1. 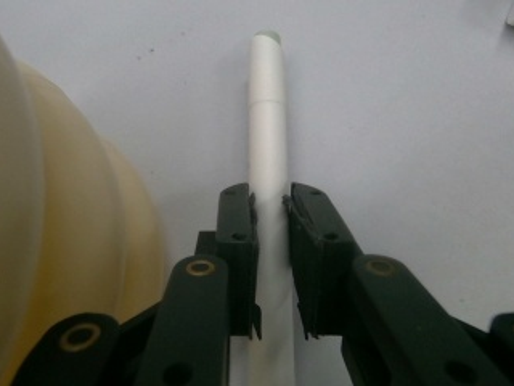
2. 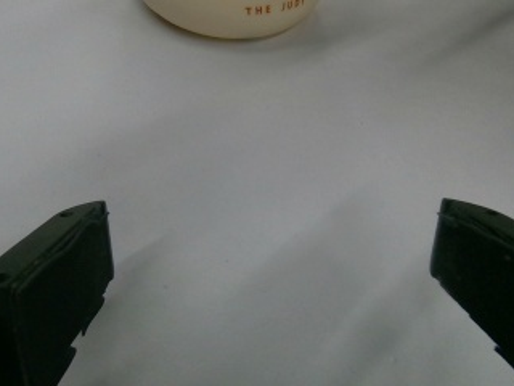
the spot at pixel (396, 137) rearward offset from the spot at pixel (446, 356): 4.6 centimeters
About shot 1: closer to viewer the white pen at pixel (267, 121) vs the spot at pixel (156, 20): The white pen at pixel (267, 121)
